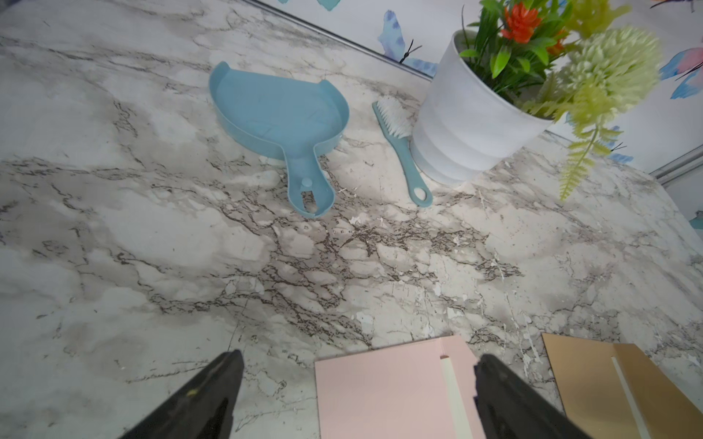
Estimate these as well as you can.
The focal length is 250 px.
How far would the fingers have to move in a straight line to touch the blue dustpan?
9.5 inches
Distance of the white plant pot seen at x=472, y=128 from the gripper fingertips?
8.6 inches
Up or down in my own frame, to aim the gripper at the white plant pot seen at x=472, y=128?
up
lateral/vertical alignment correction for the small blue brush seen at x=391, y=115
1.9 inches right and 2.4 inches up
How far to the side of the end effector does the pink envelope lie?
0.8 inches right
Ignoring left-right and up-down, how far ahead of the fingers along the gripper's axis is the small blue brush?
11.3 inches
